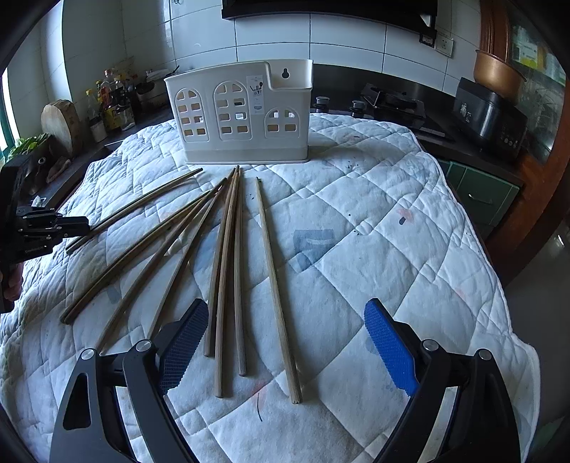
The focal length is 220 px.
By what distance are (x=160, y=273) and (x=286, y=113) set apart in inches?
9.00

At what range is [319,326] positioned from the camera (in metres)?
0.15

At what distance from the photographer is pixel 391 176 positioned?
0.888 feet

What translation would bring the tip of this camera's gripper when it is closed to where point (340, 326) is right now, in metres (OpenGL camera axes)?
(0.040, -0.024, -0.019)

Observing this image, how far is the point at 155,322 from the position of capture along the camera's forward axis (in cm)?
14.2

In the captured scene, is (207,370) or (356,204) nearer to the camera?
(207,370)

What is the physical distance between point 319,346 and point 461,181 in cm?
68.5

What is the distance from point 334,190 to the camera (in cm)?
24.8

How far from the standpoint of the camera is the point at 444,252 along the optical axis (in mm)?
185

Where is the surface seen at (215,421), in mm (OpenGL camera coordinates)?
(-45, -117, -103)

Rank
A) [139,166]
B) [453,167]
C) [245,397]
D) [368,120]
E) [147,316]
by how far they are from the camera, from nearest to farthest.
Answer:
[245,397], [147,316], [139,166], [368,120], [453,167]

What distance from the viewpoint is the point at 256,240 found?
0.665 feet

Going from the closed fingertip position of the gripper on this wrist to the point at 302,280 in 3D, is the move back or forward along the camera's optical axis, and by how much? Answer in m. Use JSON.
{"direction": "forward", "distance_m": 0.045}

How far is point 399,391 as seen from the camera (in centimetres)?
11.0

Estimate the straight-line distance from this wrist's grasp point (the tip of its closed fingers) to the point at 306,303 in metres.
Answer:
0.04

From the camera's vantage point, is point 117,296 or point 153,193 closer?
point 117,296

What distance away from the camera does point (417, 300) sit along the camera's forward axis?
0.509ft

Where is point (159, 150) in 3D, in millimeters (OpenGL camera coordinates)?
(-247, 182, -356)

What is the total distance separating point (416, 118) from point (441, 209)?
0.57 m

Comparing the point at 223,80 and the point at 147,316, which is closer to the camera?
the point at 147,316

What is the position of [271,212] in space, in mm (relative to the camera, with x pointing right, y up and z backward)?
(-13, 31, -226)

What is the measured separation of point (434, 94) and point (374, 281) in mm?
1086

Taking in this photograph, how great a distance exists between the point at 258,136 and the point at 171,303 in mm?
222

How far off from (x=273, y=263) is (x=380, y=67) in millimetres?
1034

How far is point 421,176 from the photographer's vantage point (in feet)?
0.90

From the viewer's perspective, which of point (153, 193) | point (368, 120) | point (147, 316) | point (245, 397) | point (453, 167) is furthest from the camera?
point (453, 167)

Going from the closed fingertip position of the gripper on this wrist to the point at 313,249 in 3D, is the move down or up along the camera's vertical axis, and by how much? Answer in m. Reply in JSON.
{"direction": "up", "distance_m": 0.030}
